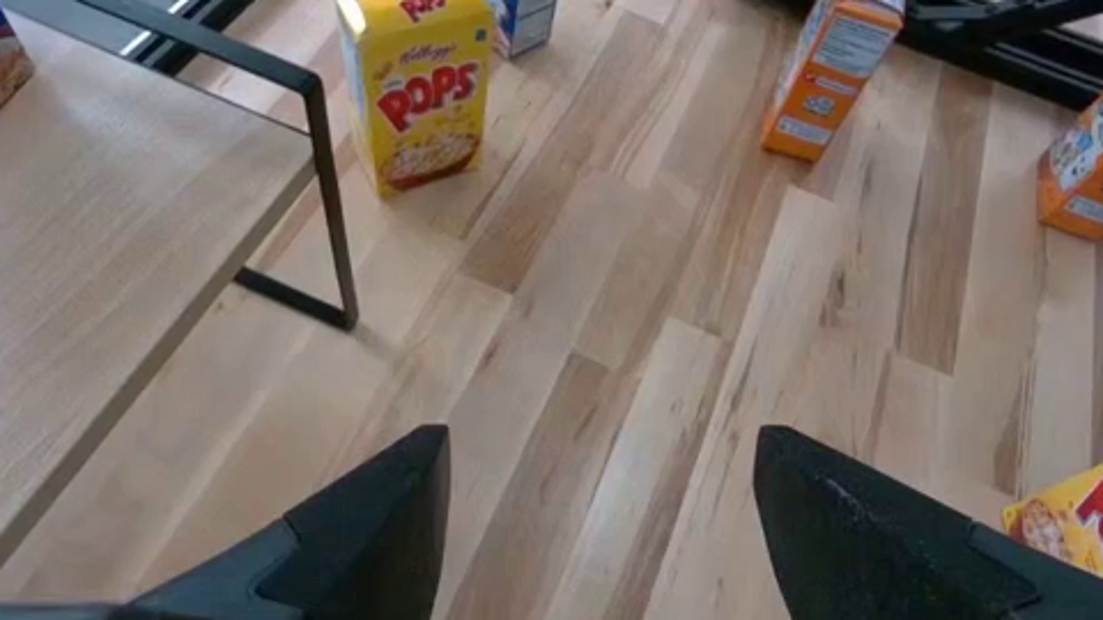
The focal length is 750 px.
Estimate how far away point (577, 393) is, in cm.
42.2
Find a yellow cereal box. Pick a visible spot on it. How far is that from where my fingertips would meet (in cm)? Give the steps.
Where the fingertips would meet: at (613, 462), depth ~ 11.0 cm
Yellow cereal box: at (414, 19), depth ~ 37.6 cm
Ahead = object depth - fingertip depth = 37.6 - 11.0 = 26.6 cm
Right of the fingertips ~ -7.6 cm
Down from the fingertips ~ -17.8 cm
Total distance = sqrt(ahead**2 + right**2 + down**2) = sqrt(26.6**2 + (-7.6)**2 + (-17.8)**2) = 32.9 cm
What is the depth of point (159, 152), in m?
0.28
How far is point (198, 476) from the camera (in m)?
0.37
